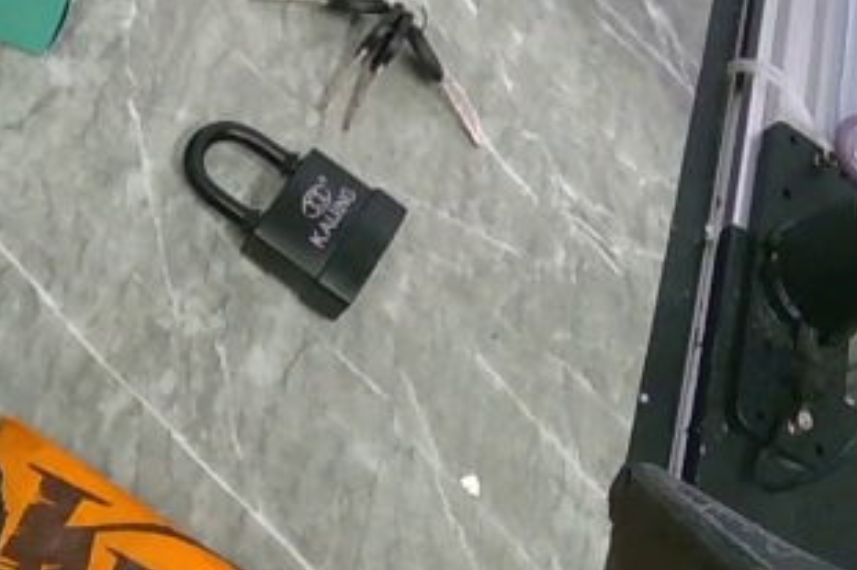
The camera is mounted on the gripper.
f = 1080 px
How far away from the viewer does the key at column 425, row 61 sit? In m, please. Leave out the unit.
0.496
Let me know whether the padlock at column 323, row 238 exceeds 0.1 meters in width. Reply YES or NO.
NO.
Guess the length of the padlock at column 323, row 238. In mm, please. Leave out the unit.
88
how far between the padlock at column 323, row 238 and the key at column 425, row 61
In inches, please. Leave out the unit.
4.9
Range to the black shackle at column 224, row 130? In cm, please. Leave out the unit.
43.9
